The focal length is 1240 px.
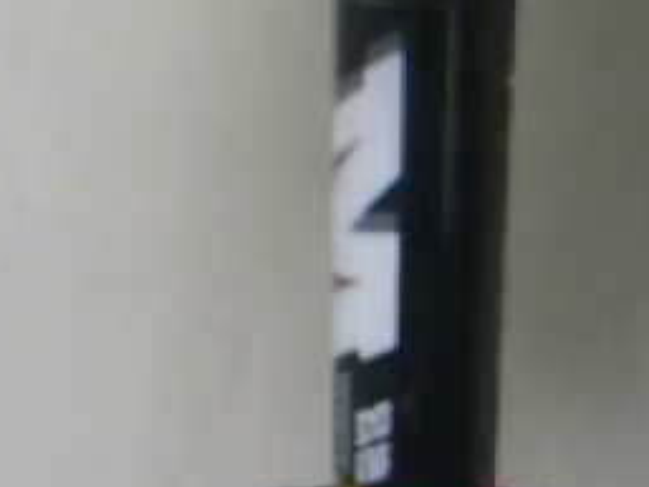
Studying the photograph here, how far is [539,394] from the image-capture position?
14.7cm

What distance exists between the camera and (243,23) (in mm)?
145

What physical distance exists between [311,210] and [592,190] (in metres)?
0.035

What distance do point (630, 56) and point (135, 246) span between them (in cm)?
6.9

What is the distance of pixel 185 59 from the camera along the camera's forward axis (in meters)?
0.150

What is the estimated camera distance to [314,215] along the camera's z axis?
15.1 cm

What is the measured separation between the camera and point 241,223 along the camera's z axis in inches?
6.13

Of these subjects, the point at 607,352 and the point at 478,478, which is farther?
the point at 607,352

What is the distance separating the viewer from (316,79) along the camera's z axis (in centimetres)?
14.4

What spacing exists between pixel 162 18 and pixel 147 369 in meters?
0.049

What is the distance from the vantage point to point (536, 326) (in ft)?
0.473

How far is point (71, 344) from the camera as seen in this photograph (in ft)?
0.571

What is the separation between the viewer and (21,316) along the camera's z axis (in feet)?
0.577

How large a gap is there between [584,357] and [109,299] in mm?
64

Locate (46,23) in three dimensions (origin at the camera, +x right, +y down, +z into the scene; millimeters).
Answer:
(-34, -27, 156)

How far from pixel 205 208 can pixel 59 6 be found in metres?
0.030

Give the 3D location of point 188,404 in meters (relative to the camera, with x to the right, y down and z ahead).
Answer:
(-0.018, 0.022, 0.170)

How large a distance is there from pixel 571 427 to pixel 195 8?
0.219 feet

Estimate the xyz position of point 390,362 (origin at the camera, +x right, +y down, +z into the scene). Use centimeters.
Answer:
(0.5, 0.9, 9.0)
